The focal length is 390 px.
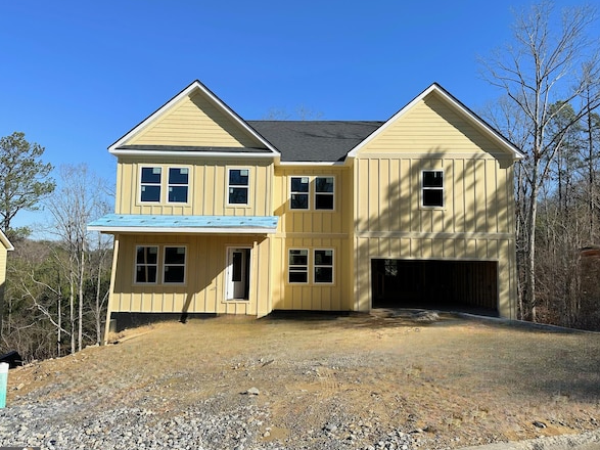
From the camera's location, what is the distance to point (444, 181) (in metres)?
14.0

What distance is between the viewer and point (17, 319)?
2615cm

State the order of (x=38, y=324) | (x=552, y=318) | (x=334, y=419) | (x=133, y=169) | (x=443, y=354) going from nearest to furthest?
1. (x=334, y=419)
2. (x=443, y=354)
3. (x=133, y=169)
4. (x=552, y=318)
5. (x=38, y=324)

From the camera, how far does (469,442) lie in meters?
4.31

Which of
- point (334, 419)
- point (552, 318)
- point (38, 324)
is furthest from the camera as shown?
point (38, 324)

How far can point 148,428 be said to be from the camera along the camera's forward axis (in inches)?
204

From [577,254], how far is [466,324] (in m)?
6.42

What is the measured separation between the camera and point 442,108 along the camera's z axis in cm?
1426

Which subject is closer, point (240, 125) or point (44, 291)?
point (240, 125)

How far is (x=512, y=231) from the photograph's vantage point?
13753mm

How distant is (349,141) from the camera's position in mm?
16353

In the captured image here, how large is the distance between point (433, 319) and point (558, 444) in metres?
8.97

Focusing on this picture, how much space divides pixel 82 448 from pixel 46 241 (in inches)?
1196

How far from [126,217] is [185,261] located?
2490 mm

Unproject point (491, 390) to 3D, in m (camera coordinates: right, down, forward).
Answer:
(2.94, 2.54, 6.04)

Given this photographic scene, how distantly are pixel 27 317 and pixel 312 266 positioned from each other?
75.0 feet

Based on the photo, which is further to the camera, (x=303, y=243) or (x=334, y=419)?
(x=303, y=243)

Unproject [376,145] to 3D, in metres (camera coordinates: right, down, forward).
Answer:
(2.76, -2.86, 14.14)

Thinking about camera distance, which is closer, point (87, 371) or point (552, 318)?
point (87, 371)

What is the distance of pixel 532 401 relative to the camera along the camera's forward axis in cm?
555

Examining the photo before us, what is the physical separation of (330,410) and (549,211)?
91.2 ft

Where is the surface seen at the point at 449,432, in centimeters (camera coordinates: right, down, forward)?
(175, 243, 460)

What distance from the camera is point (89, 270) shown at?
27.1 metres
